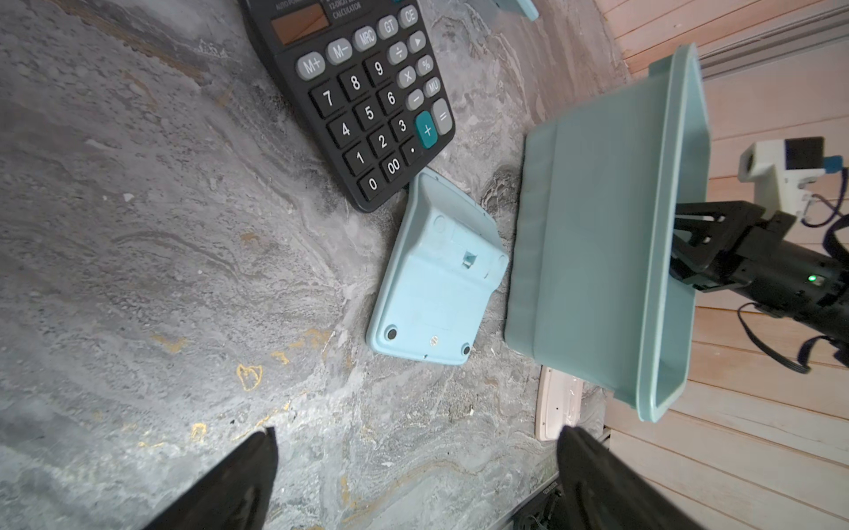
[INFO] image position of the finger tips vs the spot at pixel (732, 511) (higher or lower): higher
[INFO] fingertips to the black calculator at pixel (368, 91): 18 centimetres
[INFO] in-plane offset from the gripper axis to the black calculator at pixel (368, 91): 3 centimetres left, 10 centimetres up
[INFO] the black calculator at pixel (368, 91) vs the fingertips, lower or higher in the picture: higher
